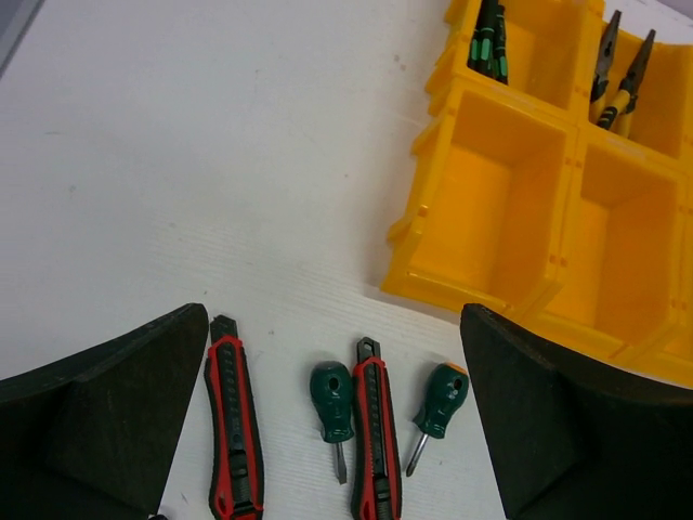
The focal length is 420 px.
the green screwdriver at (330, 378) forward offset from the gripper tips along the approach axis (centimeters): 5.4
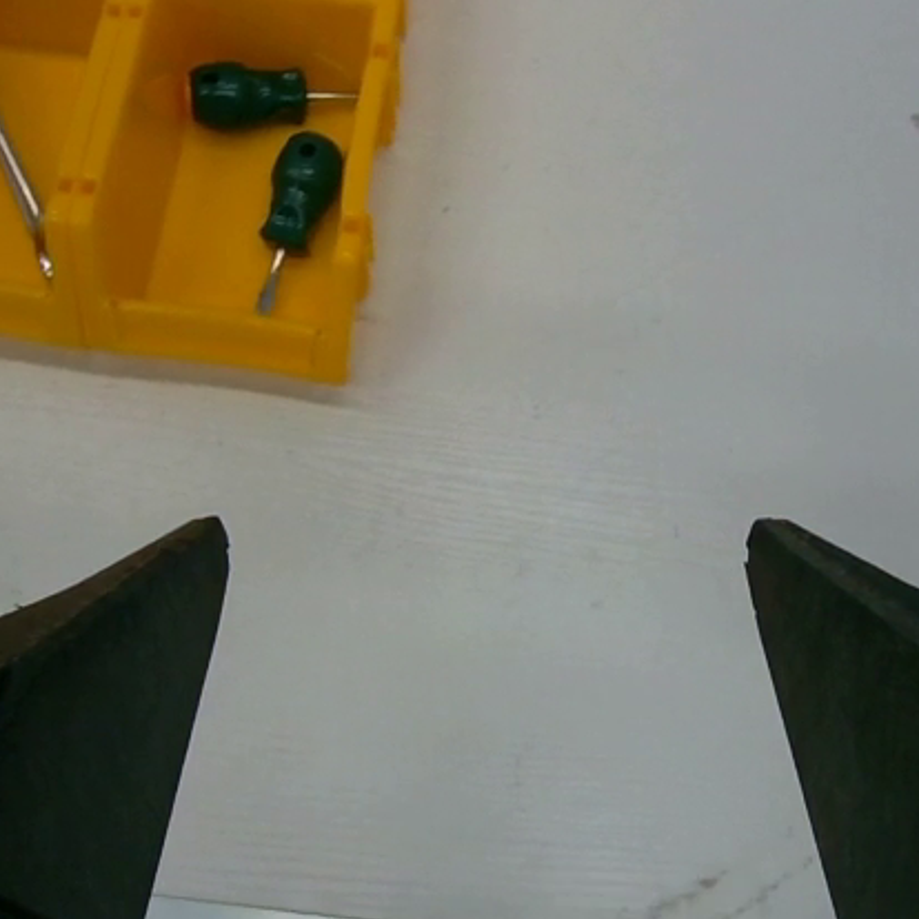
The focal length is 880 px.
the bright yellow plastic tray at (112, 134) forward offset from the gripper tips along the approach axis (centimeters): 25.2
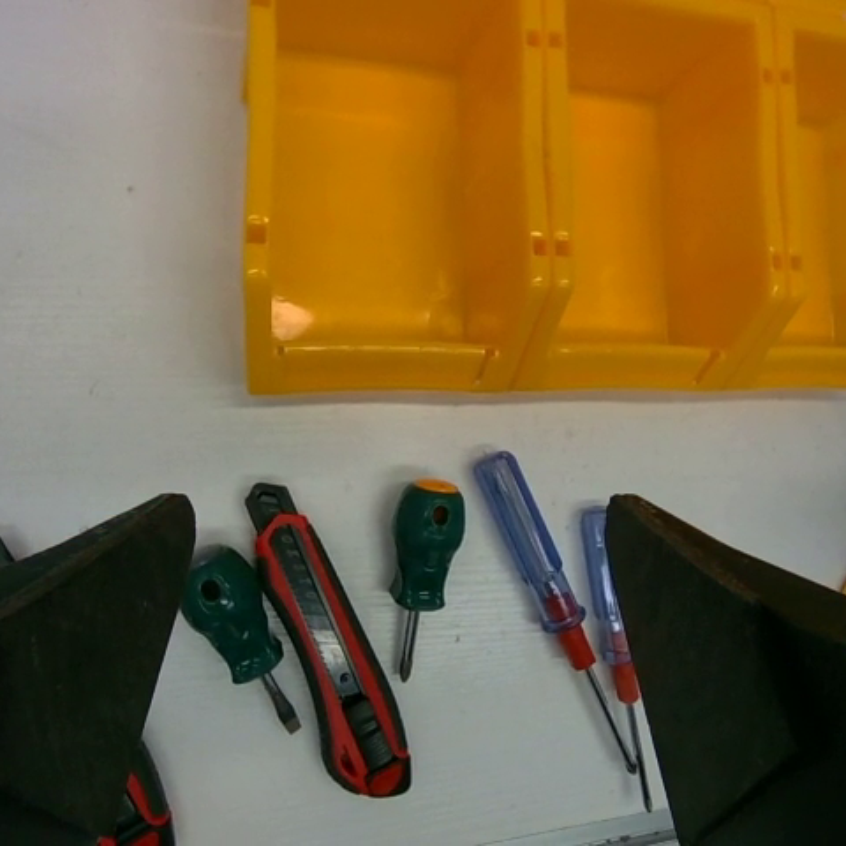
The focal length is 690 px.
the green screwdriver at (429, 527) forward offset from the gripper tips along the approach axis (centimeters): 8.1
